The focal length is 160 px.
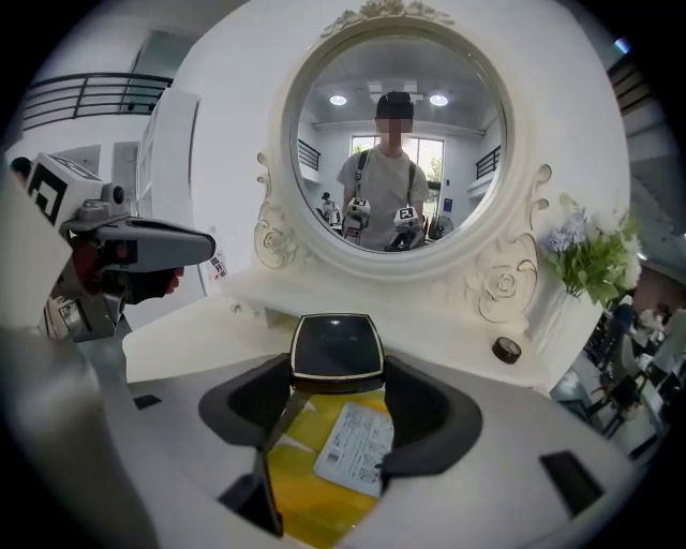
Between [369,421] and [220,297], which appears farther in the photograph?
[220,297]

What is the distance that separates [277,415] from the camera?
0.070m

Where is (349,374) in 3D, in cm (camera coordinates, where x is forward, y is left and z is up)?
(9.1, -0.7, -6.0)

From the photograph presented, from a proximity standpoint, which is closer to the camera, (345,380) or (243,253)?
(345,380)

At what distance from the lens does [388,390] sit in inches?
3.32

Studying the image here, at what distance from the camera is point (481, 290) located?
0.234 meters

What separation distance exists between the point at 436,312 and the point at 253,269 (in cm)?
48.7

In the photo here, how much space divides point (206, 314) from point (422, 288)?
53.7 cm

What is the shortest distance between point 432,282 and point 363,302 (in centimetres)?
14.0

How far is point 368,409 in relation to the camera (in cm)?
19.2

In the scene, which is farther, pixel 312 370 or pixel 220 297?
pixel 220 297

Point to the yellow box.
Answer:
(304, 476)

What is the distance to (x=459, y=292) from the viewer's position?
259 mm

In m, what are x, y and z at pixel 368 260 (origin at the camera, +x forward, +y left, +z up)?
(0.307, -0.057, 0.033)

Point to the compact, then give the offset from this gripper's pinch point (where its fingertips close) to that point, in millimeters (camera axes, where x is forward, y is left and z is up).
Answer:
(337, 346), offset (-2, -6, 6)

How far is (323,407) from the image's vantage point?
198 mm

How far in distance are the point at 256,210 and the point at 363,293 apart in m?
0.350

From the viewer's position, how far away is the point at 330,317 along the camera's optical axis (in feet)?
0.396

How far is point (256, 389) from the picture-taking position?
6.1 centimetres
